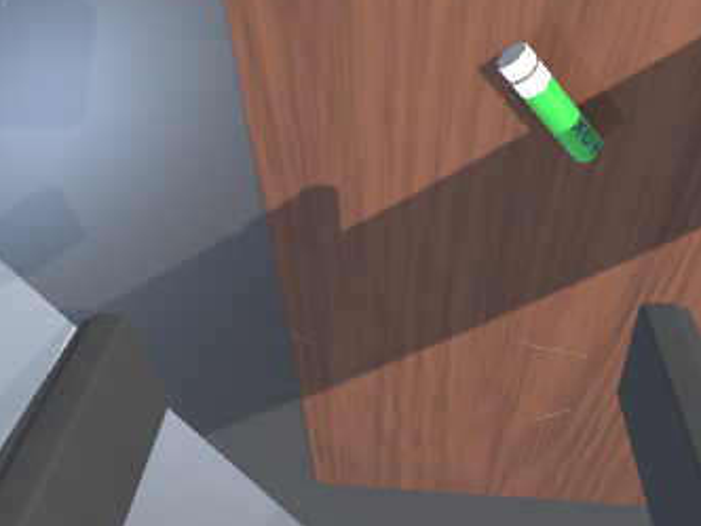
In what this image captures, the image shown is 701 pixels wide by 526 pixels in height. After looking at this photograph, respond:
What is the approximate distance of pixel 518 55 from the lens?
0.168 m

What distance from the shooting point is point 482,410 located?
1.103 feet

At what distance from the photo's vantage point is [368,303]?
278mm

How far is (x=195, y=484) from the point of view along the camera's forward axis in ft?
8.255

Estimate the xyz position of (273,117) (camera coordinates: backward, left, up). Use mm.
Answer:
(-208, 24, 48)

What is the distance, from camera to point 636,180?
20.5 centimetres

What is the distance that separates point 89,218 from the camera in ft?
0.862

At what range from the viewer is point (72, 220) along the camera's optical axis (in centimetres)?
26.5

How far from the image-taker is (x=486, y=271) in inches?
9.90
